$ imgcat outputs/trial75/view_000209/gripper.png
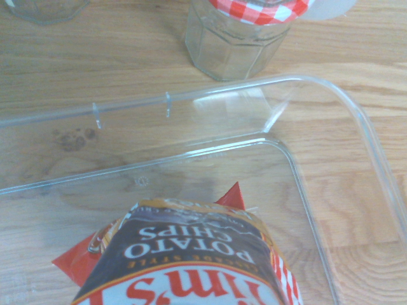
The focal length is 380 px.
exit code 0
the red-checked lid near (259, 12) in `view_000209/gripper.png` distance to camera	23.5 cm.
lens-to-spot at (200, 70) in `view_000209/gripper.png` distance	32.3 cm.
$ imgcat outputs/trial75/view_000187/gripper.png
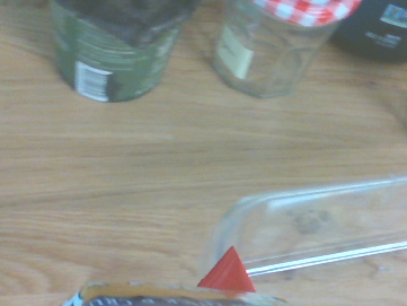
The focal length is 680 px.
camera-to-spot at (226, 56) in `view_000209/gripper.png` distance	28.9 cm.
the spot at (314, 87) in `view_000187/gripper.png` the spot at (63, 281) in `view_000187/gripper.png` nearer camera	The spot at (63, 281) in `view_000187/gripper.png`.
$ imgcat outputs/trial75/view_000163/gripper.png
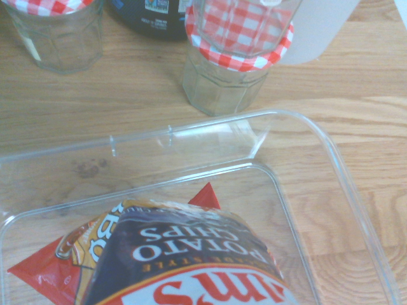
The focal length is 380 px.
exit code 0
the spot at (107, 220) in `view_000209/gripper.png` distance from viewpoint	27.3 cm.
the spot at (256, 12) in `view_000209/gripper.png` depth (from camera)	23.5 cm.
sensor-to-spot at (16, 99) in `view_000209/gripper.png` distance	28.9 cm.
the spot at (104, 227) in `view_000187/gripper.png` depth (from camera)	40.6 cm.
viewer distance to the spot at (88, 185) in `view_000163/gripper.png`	33.0 cm.
